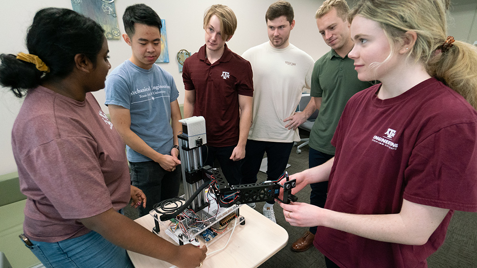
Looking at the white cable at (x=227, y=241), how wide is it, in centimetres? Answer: Something like 0.6 centimetres.
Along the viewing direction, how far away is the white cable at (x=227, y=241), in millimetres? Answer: The depth is 1016 millimetres.
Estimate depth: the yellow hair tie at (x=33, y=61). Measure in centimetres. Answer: About 73.5 centimetres from the camera.
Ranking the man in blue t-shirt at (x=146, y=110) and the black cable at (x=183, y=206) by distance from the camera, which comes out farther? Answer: The farther one is the man in blue t-shirt.
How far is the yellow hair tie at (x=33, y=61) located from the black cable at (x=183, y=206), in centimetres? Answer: Roughly 59.3 centimetres in a straight line.
